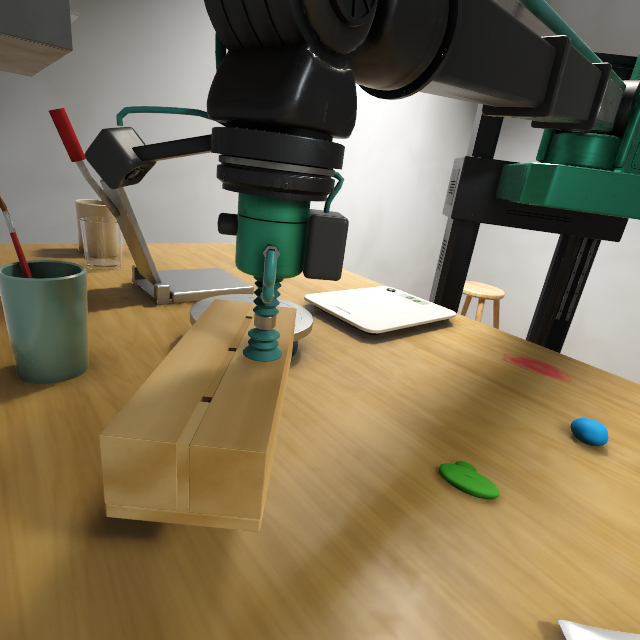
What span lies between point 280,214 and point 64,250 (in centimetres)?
78.9

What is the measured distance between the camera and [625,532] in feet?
0.966

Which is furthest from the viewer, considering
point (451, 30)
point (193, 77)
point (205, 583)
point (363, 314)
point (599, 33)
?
point (599, 33)

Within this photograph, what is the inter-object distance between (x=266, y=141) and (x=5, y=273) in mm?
313

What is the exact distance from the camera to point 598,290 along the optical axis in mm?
2201

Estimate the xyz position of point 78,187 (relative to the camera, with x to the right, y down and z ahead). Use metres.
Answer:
(-0.781, -0.428, 1.317)

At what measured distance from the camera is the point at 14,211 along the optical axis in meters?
1.237

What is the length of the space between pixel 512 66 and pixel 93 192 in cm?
136.3

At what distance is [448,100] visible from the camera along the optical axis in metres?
2.245

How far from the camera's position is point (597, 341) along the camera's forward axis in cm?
223.4

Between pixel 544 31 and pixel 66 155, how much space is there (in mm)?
2497

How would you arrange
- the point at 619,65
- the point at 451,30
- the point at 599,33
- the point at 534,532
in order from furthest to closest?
the point at 599,33 → the point at 619,65 → the point at 534,532 → the point at 451,30

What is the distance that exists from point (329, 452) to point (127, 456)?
0.635 feet

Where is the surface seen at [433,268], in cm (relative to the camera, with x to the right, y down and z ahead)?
(75.5, -34.2, 270.9)

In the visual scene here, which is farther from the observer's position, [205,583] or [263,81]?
[205,583]

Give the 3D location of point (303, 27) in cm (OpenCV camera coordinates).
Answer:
(-0.7, -12.4, 17.3)

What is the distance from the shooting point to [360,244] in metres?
2.206

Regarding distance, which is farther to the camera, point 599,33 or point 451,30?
point 599,33

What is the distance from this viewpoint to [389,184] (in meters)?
2.186

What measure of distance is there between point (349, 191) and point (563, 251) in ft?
3.542

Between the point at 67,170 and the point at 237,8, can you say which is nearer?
the point at 237,8

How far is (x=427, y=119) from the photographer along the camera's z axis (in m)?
2.195

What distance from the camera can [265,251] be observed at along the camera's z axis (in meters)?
0.211
